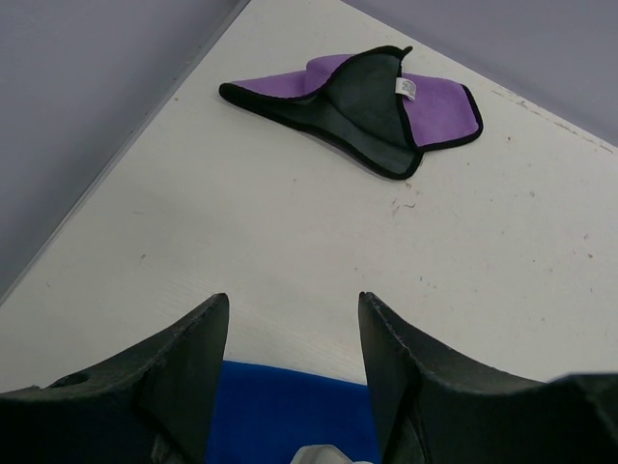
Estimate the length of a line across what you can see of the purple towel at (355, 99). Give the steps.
Actual size ≈ 13.1 cm
Edge pixels: (334, 144), (380, 47)
Size in pixels = √((380 − 334)² + (144 − 47)²) = 107 px
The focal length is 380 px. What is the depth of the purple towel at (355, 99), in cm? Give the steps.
Distance from the camera = focal length × actual size / size in pixels = 380 × 13.1 / 107 = 46.5 cm
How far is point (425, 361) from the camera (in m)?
0.08
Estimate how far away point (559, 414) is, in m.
0.04
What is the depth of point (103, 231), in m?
0.38
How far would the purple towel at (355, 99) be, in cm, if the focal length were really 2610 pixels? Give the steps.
Distance from the camera = focal length × actual size / size in pixels = 2610 × 13.1 / 107 = 319.5 cm
